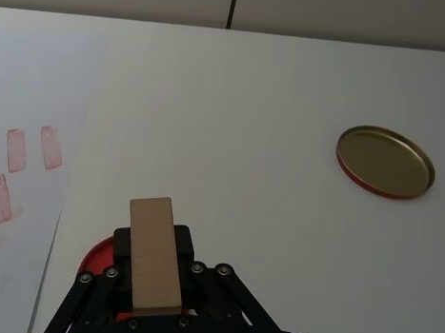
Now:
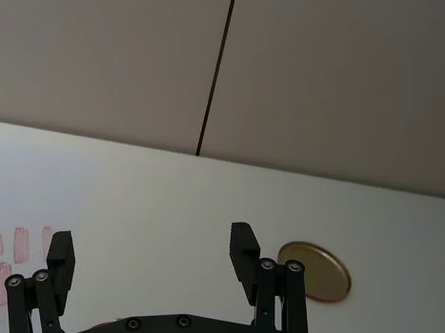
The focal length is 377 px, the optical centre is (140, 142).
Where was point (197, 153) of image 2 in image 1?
[228, 26]
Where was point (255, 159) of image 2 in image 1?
[304, 29]
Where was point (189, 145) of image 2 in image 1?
[218, 17]
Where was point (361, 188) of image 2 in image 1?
[442, 57]
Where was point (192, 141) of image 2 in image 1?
[222, 13]
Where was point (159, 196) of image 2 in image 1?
[184, 81]
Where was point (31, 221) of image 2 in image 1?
[27, 121]
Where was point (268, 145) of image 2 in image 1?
[322, 8]
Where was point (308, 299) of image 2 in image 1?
[377, 196]
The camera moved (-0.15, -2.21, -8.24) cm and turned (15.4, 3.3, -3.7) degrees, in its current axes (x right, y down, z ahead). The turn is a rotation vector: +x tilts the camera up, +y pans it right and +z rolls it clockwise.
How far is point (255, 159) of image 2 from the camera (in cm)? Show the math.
Match in image 1: (304, 29)
Lens distortion: small
Corrected for the turn = (304, 29) rotated by (-15.4, -3.3, 3.7) degrees = (276, 144)
Shift in x = 276 − 255 = 21 px
Pixels from centre = 276 − 140 = 136 px
Depth = (focal length × move right − pixels from centre × move ahead) ÷ shift = (377 × (-0.15) − 136 × (-8.24)) ÷ 21 = (-56.55 − (-1120.64)) ÷ 21 = 1064.09 ÷ 21 = 50.7 cm
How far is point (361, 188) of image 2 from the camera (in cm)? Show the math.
Match in image 1: (442, 57)
Lens distortion: small
Corrected for the turn = (442, 57) rotated by (-15.4, -3.3, 3.7) degrees = (405, 179)
Shift in x = 405 − 361 = 44 px
Pixels from centre = 405 − 140 = 265 px
Depth = (focal length × move right − pixels from centre × move ahead) ÷ shift = (377 × (-0.15) − 265 × (-8.24)) ÷ 44 = (-56.55 − (-2183.6)) ÷ 44 = 2127.05 ÷ 44 = 48.3 cm
